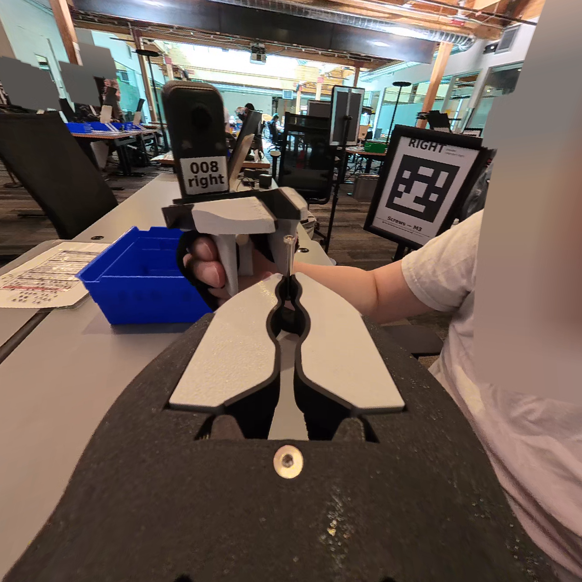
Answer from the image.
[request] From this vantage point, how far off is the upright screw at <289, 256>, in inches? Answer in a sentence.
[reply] Seen from the camera, the upright screw at <289, 256> lies at a depth of 5.1 in.
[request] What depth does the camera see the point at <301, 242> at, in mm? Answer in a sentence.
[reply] The camera sees the point at <301, 242> at a depth of 783 mm.
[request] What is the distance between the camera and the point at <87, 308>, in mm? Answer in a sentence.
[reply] From where the picture was taken, the point at <87, 308> is about 443 mm away.
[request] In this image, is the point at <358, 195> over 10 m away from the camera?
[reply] no
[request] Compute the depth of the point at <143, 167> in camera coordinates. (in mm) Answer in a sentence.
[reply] The range from the camera to the point at <143, 167> is 4741 mm.
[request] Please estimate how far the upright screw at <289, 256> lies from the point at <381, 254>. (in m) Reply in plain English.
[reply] Straight-line distance, the upright screw at <289, 256> to the point at <381, 254>: 2.536 m.
